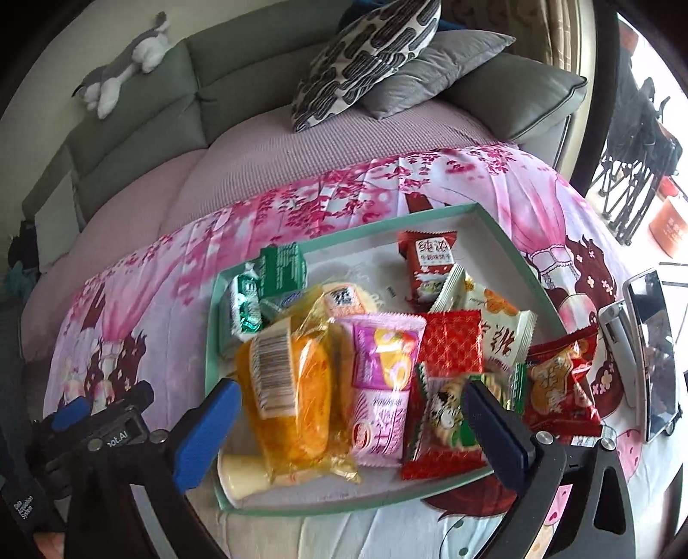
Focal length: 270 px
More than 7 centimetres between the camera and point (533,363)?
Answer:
yes
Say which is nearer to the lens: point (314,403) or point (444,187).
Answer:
point (314,403)
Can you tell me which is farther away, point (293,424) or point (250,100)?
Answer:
point (250,100)
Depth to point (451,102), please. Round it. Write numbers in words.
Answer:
forty-five centimetres
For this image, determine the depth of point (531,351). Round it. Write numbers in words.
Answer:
seventeen centimetres
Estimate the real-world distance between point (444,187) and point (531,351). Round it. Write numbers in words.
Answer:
twenty-four centimetres
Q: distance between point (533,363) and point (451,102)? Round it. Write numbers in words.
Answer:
sixty centimetres
